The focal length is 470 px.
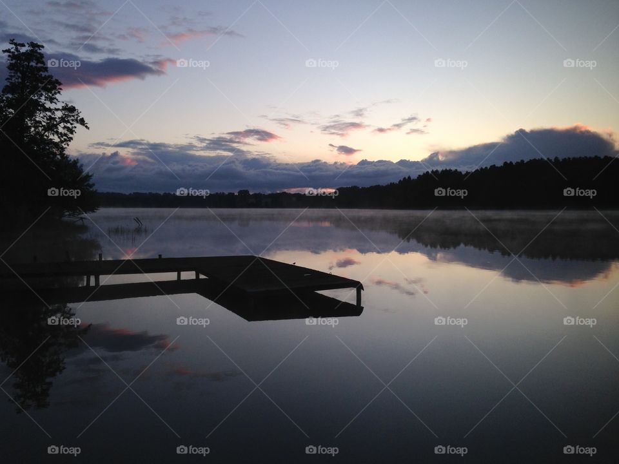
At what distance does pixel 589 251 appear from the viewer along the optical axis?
34.3 meters

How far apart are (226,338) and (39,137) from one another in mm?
26494

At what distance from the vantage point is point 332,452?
6.56 metres

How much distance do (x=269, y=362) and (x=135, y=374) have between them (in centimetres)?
274

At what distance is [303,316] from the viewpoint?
48.6 ft

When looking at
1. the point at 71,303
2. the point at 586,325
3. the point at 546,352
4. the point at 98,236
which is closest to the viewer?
the point at 546,352

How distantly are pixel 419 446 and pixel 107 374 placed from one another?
603cm

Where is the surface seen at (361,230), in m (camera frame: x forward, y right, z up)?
(59.34, 6.51, 0.20)

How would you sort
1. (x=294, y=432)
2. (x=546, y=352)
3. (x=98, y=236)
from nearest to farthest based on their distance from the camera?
(x=294, y=432) → (x=546, y=352) → (x=98, y=236)

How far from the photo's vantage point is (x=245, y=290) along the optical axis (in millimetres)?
15109

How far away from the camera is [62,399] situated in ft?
26.3

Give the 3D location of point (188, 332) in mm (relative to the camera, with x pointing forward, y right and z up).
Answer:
(12664, -3238, -2685)

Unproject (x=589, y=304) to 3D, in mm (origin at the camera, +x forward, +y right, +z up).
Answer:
(16266, 9636, -2495)

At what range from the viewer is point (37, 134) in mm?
31469

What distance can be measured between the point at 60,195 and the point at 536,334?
1274 inches

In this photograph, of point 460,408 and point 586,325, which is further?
point 586,325

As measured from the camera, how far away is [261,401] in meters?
8.17

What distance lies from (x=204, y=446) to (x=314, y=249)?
29.5m

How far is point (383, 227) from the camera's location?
212 feet

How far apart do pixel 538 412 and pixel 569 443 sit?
3.33 feet

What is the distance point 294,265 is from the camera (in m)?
20.8

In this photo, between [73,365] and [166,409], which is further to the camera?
[73,365]

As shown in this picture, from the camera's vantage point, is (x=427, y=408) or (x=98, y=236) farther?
(x=98, y=236)
